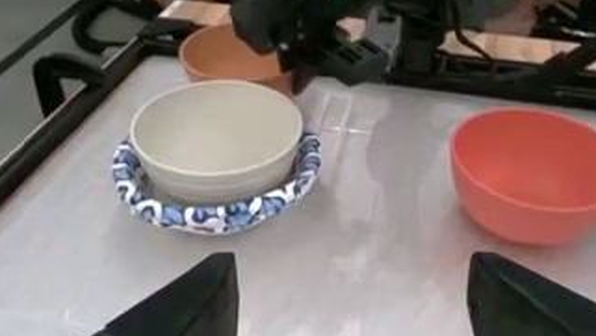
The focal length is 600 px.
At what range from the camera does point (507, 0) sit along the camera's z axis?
2738mm

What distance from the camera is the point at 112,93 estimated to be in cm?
81.8

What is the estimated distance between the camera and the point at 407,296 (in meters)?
0.53

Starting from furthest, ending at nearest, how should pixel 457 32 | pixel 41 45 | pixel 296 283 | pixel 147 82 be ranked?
pixel 41 45, pixel 147 82, pixel 457 32, pixel 296 283

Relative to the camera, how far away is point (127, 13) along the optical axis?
11.258ft

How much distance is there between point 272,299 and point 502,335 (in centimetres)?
44.5

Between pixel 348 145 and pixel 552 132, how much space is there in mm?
228

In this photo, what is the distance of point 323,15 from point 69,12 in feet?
10.71

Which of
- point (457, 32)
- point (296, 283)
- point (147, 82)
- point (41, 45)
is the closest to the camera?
point (296, 283)

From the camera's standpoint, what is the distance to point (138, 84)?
2.765ft

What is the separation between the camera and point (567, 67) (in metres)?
0.79

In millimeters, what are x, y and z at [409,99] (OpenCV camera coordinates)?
(151, -93, 820)

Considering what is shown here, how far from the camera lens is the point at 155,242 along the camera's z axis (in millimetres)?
577

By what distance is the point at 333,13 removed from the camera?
556 millimetres

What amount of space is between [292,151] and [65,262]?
23.3 cm

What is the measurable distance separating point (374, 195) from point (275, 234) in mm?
123

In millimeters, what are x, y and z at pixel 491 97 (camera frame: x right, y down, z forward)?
(262, -96, 818)

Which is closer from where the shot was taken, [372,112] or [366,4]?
[366,4]

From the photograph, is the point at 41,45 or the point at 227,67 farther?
the point at 41,45

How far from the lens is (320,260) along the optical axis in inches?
22.22

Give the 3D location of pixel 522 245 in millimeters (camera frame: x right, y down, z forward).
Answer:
(218, 76, 581)

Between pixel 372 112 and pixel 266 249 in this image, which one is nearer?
pixel 266 249

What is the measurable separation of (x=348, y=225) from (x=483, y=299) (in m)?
0.51
